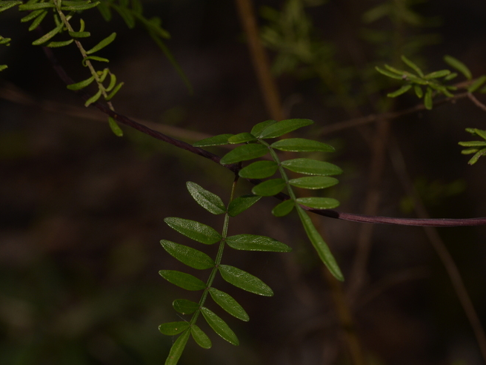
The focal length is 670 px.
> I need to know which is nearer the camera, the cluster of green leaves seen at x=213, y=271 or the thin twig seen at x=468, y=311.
cluster of green leaves
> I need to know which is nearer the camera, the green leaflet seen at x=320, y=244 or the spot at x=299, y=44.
green leaflet seen at x=320, y=244
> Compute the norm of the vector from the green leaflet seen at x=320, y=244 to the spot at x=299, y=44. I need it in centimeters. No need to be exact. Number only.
17
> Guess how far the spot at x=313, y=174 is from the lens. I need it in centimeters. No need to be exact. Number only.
17
